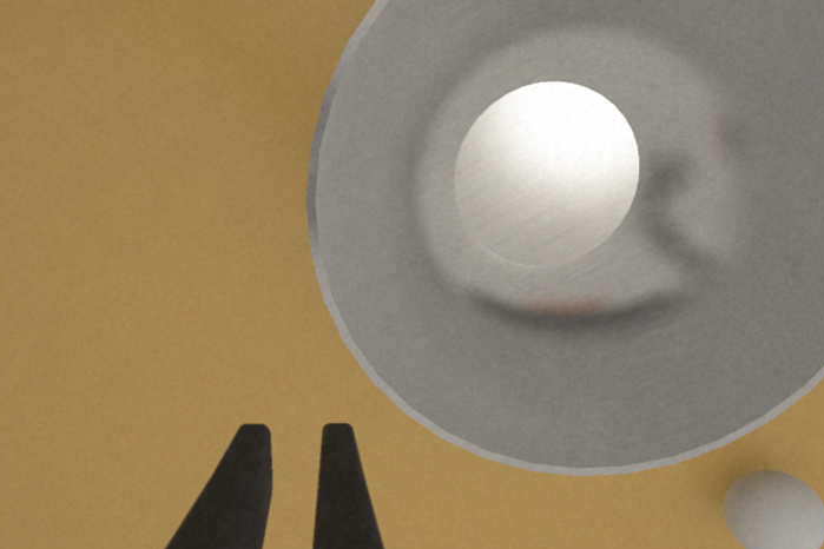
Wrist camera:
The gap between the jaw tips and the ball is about 0.265 m.
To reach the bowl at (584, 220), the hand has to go right.
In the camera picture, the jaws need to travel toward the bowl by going up.
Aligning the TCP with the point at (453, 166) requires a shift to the right.
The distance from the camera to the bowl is 0.289 m.
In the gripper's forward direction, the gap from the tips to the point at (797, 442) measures 0.176 m.
